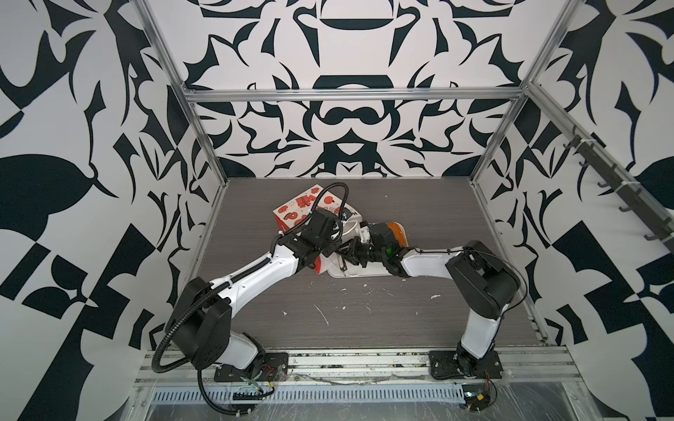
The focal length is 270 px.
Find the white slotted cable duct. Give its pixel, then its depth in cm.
(309, 393), 71.4 cm
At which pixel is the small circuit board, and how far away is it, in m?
(474, 395), 0.719 m
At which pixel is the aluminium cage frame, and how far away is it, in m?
(521, 92), 0.934 m
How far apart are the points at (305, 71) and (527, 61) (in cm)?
74.1
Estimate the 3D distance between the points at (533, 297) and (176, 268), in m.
1.248
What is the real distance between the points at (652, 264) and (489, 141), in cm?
68.1
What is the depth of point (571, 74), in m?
0.771
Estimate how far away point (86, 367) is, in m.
0.594
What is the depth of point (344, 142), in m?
1.114
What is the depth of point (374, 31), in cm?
81.0
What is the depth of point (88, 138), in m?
0.603
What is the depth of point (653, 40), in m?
0.573
